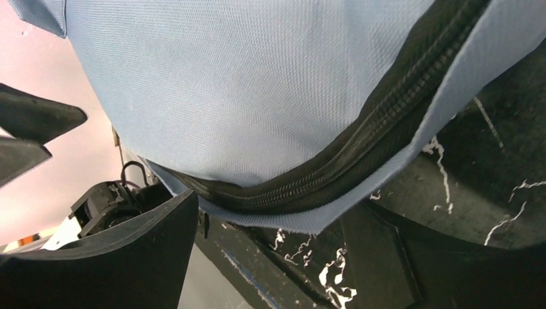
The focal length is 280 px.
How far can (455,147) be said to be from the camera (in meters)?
0.163

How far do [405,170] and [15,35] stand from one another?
2.160 ft

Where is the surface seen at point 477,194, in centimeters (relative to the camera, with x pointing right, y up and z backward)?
(11.9, -2.2, -16.2)

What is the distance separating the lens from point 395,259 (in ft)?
0.271

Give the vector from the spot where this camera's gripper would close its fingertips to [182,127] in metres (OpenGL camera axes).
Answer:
(-0.037, 0.033, 0.011)

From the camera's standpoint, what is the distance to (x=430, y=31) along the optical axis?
0.065m

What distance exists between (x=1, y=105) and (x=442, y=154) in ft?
1.143

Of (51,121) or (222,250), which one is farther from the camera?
(222,250)

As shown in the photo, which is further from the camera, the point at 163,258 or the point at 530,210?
the point at 530,210

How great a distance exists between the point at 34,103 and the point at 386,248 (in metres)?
0.301

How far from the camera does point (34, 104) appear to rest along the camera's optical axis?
0.798 feet

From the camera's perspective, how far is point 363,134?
0.080m

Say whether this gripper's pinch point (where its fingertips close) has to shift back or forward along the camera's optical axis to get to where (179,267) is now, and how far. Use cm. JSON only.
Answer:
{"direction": "back", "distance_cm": 3.2}

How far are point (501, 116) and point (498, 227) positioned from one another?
0.210ft

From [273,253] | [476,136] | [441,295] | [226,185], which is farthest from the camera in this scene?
[273,253]

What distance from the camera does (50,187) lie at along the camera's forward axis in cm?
64.1

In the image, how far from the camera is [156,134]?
15.2 cm

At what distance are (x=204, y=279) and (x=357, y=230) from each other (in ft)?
1.596

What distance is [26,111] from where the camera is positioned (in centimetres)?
24.5

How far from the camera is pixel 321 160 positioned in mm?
91

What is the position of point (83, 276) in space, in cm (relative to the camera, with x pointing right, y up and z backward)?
(-3.9, -2.5, -5.7)

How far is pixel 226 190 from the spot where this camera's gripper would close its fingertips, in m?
0.026

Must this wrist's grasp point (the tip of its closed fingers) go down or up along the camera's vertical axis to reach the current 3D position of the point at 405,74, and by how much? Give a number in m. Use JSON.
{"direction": "up", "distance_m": 0.038}

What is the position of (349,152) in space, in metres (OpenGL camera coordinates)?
(0.023, 0.001, -0.084)

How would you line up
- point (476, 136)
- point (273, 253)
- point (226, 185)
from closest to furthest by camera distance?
point (226, 185) → point (476, 136) → point (273, 253)

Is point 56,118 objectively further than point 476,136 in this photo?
Yes

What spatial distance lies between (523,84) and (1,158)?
0.327 metres
